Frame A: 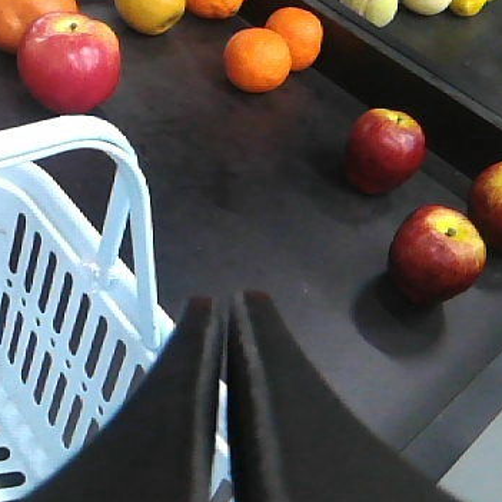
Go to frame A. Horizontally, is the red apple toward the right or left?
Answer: left
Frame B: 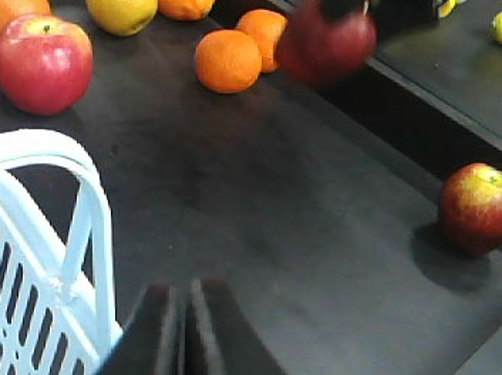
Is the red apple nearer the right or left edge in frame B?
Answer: left
